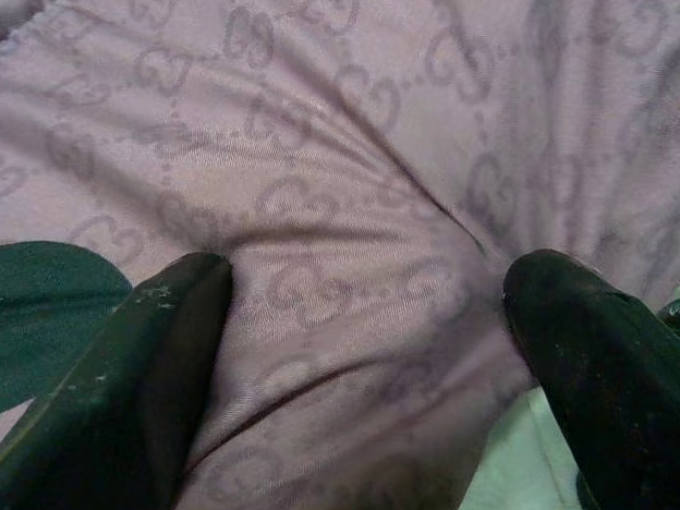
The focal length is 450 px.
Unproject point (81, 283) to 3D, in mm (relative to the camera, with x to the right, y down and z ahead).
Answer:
(-59, 7, 101)

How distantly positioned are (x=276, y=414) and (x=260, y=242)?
3.7cm

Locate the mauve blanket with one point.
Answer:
[343,155]

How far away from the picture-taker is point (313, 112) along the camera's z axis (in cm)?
10.4

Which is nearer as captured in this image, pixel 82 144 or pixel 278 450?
pixel 278 450

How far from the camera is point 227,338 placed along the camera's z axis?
0.300ft

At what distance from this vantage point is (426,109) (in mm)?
103

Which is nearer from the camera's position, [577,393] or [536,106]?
[577,393]

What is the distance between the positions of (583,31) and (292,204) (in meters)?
0.077

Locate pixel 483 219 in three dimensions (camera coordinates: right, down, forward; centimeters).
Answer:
(3.3, -0.8, 10.3)

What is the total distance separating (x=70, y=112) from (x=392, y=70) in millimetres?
80

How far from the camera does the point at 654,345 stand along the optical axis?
0.201 feet

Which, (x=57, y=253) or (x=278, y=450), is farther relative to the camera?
(x=57, y=253)

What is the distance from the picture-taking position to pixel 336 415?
0.271 ft

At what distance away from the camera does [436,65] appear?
0.104 meters

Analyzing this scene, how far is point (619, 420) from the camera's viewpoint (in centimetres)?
6.4

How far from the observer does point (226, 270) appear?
92 millimetres

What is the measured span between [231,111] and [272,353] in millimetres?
57
